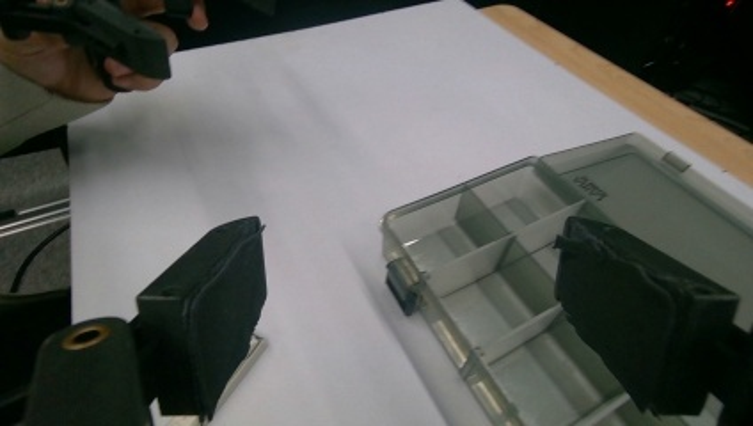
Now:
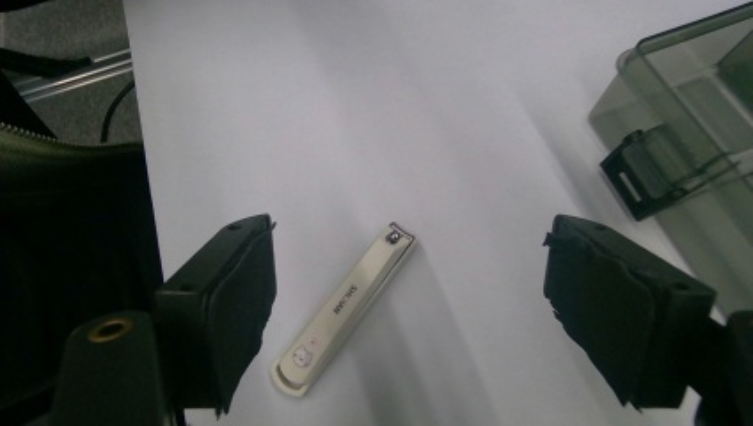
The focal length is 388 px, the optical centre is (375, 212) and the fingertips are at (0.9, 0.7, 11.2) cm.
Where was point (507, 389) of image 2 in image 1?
out of view
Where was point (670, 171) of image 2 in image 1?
[405, 282]
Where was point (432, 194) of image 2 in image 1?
[279, 309]
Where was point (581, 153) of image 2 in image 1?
[377, 275]
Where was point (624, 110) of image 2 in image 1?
[388, 249]
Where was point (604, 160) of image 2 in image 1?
[386, 279]
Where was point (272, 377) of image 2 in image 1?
out of view
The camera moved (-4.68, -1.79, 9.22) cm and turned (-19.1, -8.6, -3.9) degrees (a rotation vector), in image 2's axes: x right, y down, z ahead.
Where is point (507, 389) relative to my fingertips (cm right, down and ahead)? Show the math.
Same point in image 1: out of view, so can't triangulate
Depth by eye ≈ 13.4 cm
Right of the camera = (x - centre x) · depth / focal length = (507 - 375) · 13.4 / 388 = 4.6 cm
Down from the camera = (y - centre y) · depth / focal length = (389 - 212) · 13.4 / 388 = 6.1 cm
Offset = (right, down, depth) - fingertips = (4.6, 6.1, 13.4) - (0.9, 0.7, 11.2) = (3.7, 5.4, 2.2) cm
Between the fingers? no
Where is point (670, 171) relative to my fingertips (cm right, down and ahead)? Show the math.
Same point in image 1: (405, 282)
Lens distortion: small
Without the rotation = (405, 282) rotated by (19.1, 8.6, 3.9) degrees = (464, 155)
Parallax in x = 464 - 670 = -206 px
Pixels from centre = 464 - 375 = 89 px
Depth = (focal length · move right - pixels from centre · move ahead) / parallax = (388 · (-4.68) - 89 · 9.22) / (-206) = (-1815.84 - 820.58) / (-206) = -2636.42 / (-206) = 12.8 cm
Right of the camera = (x - centre x) · depth / focal length = (670 - 375) · 12.8 / 388 = 9.7 cm
Down from the camera = (y - centre y) · depth / focal length = (171 - 212) · 12.8 / 388 = -1.4 cm
Offset = (right, down, depth) - fingertips = (9.7, -1.4, 12.8) - (0.9, 0.7, 11.2) = (8.8, -2.1, 1.6) cm
Between the fingers? no
